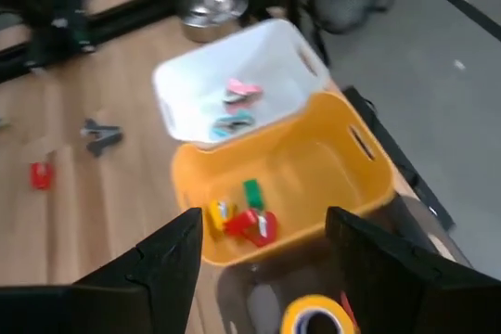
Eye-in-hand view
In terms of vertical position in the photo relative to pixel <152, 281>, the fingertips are further up.
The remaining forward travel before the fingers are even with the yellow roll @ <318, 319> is 10.7 cm.
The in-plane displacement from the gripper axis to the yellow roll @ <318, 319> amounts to 6.0 cm right and 16.8 cm down.
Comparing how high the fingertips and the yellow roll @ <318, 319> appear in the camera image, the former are higher.
